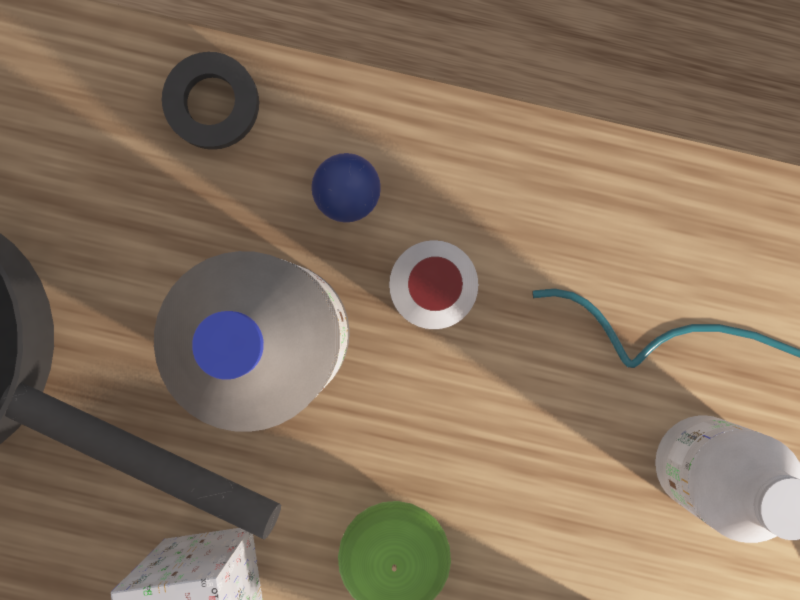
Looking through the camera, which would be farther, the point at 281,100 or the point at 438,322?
the point at 281,100

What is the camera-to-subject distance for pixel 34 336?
3.130 ft

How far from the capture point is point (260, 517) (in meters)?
0.890

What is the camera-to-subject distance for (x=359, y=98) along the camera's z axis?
101.6 centimetres

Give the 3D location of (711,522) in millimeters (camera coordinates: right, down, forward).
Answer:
(169, 121, 873)

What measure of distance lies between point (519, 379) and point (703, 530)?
0.150m

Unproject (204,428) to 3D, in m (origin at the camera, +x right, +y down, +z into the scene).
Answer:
(-0.123, 0.081, 1.015)

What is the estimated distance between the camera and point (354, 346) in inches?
39.96

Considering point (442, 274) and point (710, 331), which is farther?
point (710, 331)

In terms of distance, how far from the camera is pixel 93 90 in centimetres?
101.6

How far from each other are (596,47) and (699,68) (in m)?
0.108

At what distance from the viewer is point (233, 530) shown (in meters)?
1.005

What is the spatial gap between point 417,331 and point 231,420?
0.864 ft

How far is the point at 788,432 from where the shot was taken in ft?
3.329

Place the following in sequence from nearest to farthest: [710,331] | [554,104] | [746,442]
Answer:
[746,442] < [710,331] < [554,104]

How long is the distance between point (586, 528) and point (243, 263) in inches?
13.79

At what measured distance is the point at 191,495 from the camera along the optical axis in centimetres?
89.9
